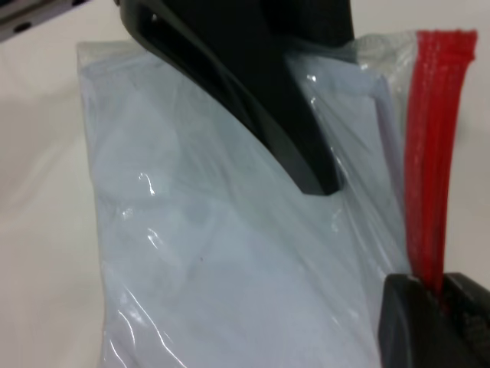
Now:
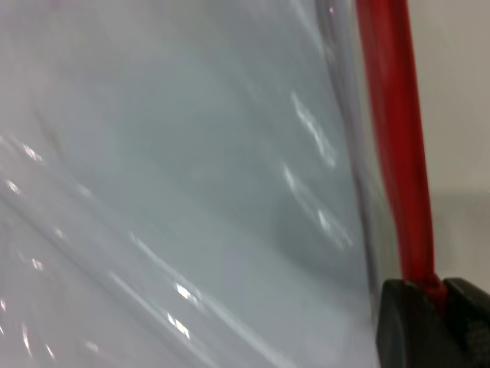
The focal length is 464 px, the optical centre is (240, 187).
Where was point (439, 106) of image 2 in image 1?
out of view
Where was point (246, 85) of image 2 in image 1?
hidden
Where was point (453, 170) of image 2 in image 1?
out of view
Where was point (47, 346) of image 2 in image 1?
out of view
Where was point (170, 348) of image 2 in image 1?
out of view
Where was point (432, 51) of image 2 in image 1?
out of view
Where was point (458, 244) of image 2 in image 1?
out of view
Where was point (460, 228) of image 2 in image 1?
out of view
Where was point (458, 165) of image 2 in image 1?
out of view
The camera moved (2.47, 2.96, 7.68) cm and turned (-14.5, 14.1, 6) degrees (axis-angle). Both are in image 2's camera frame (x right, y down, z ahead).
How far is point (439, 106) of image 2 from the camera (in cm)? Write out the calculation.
Match in image 1: out of view, so can't triangulate
Depth ~ 18.3 cm
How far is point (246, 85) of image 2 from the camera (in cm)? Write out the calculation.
Match in image 1: hidden, so can't triangulate
Depth ~ 18.8 cm
